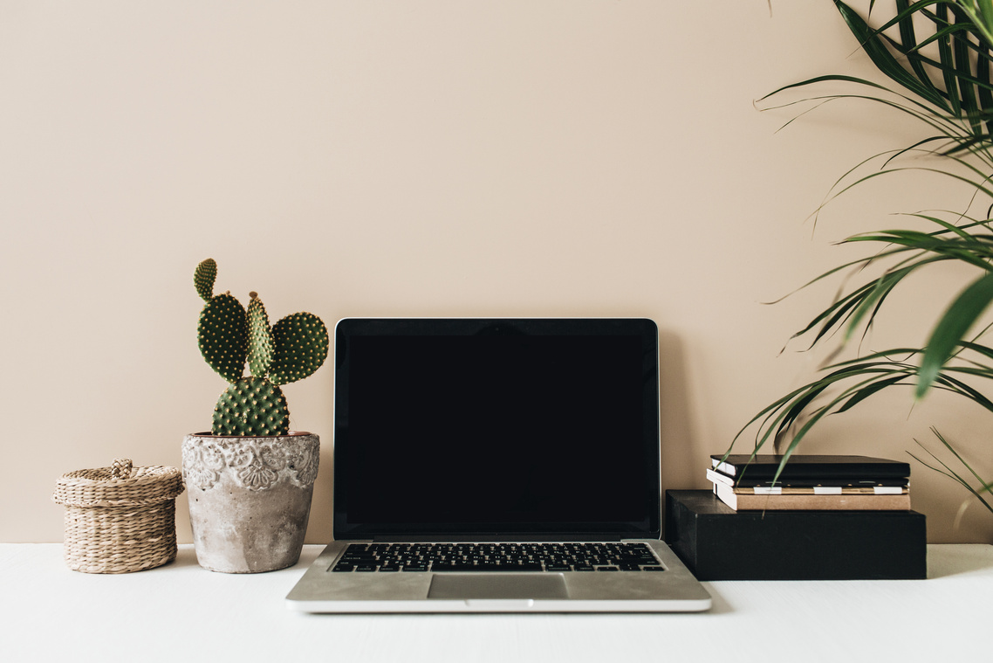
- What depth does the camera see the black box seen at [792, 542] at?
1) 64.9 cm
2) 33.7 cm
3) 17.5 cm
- 1
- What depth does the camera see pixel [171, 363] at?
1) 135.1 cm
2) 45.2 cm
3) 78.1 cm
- 3
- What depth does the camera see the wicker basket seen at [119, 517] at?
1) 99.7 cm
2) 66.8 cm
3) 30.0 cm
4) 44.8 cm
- 2
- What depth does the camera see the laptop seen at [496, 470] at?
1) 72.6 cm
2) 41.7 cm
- 1
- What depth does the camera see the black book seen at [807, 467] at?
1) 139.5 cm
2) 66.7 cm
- 2
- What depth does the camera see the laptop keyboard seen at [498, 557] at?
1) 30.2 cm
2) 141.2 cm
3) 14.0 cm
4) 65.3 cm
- 4
